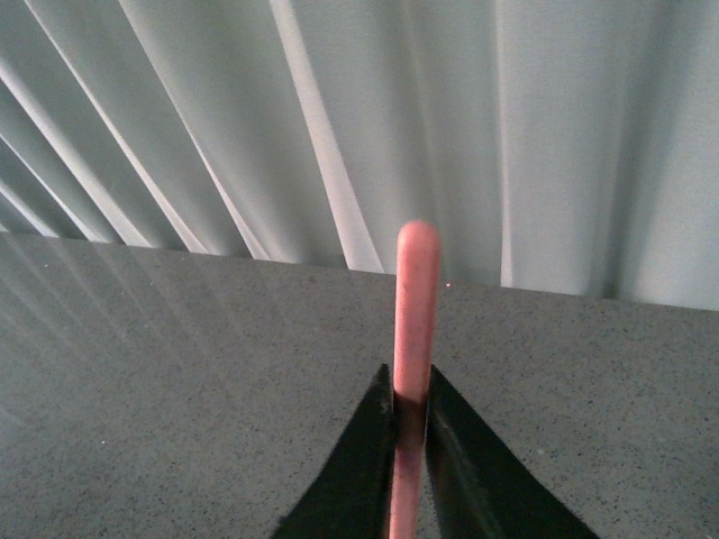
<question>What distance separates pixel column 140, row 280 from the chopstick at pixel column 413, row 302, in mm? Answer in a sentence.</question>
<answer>A string stretched from pixel column 140, row 280 to the chopstick at pixel column 413, row 302 would measure 665 millimetres.</answer>
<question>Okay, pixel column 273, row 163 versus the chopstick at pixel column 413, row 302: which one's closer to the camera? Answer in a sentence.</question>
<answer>Of pixel column 273, row 163 and the chopstick at pixel column 413, row 302, the one in front from the camera's view is the chopstick at pixel column 413, row 302.</answer>
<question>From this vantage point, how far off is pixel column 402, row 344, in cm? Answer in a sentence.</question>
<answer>Pixel column 402, row 344 appears at a camera distance of 8.5 centimetres.</answer>
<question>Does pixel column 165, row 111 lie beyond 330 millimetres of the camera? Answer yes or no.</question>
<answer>Yes</answer>
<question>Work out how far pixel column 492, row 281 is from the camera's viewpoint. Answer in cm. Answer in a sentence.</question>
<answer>From where the picture was taken, pixel column 492, row 281 is about 50.0 centimetres away.</answer>
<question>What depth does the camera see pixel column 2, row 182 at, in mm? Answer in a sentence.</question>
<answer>From the viewpoint of this photo, pixel column 2, row 182 is 772 millimetres away.</answer>
